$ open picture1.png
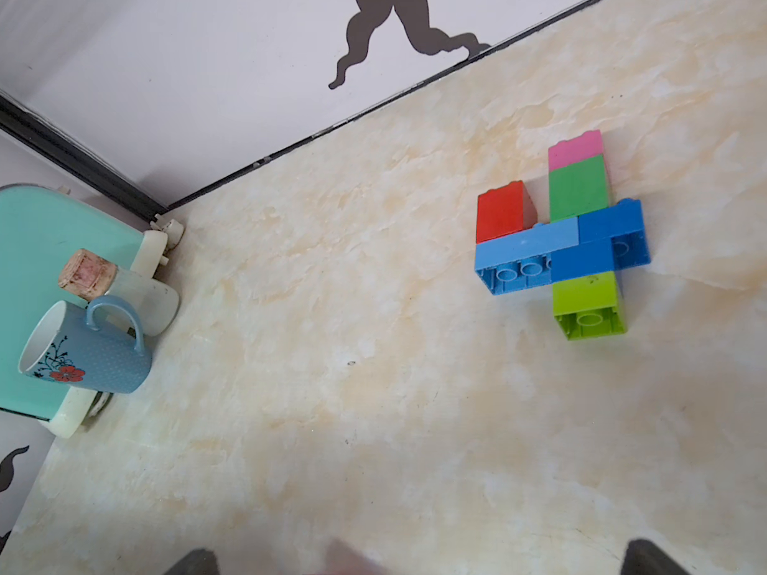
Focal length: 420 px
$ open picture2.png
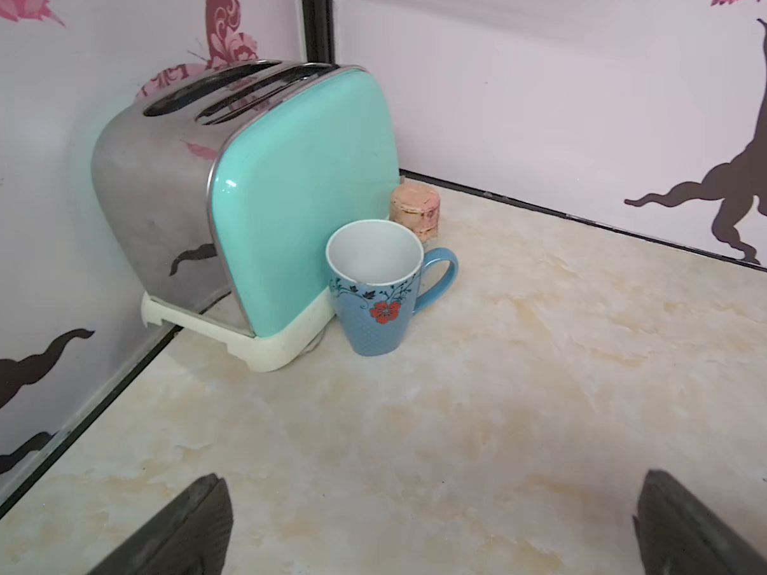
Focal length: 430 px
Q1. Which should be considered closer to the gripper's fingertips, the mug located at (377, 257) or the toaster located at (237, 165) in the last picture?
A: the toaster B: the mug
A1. A

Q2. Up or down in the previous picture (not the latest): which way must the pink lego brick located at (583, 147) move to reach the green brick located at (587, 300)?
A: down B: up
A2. A

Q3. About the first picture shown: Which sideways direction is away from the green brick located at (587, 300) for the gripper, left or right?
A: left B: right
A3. A

